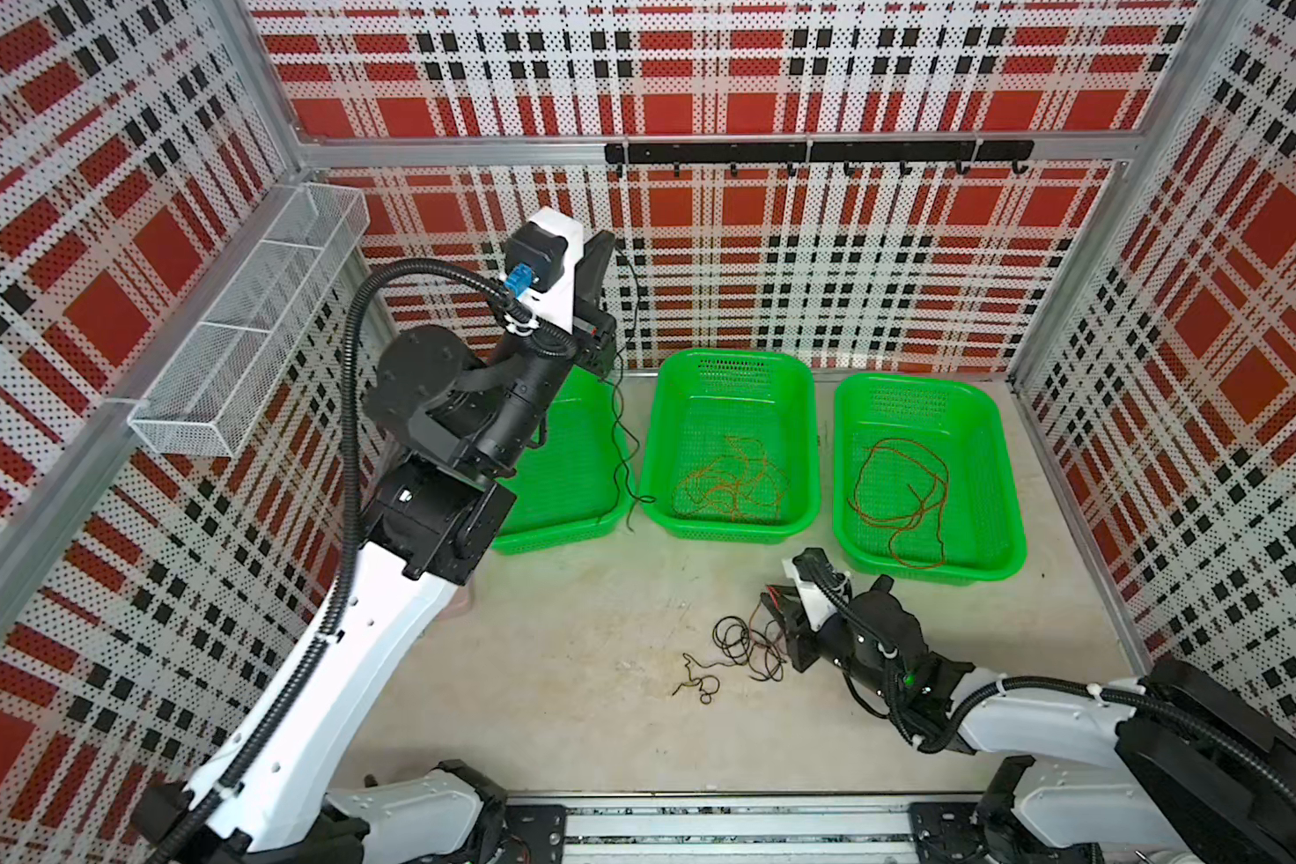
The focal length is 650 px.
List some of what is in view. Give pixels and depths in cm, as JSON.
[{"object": "black hook rail", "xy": [678, 156], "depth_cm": 89.7}]
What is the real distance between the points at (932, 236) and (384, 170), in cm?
85.7
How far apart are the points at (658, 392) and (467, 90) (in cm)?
50.9
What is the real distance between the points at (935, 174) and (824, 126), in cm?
19.3
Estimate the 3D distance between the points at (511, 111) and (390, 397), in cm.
65.9
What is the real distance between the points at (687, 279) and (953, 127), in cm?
46.4
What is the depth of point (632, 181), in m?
0.97
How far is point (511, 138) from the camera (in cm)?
90.7
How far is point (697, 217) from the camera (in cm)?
103.0
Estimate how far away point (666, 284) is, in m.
1.13
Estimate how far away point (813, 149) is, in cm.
89.3
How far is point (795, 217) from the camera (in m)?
1.03
